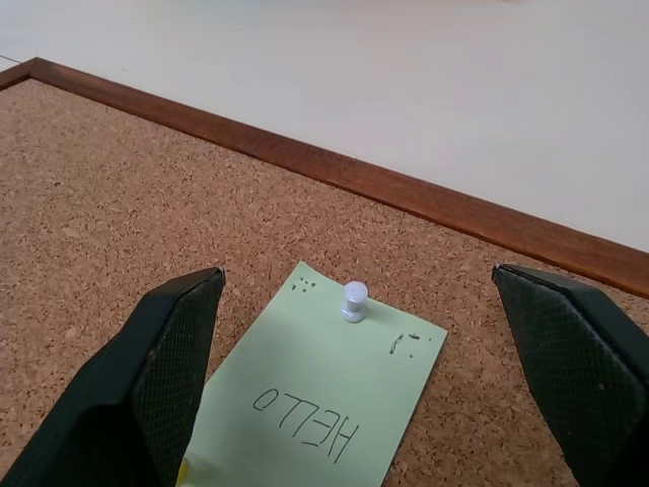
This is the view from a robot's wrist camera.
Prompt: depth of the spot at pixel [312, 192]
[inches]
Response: 6.3 in

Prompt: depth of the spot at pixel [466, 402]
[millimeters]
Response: 101 mm

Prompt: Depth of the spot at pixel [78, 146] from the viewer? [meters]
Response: 0.189 m

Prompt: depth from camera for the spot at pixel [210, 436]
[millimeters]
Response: 98 mm

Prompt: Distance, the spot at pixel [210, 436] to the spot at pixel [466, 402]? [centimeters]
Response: 6.5 cm

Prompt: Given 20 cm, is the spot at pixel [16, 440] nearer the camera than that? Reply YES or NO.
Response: YES

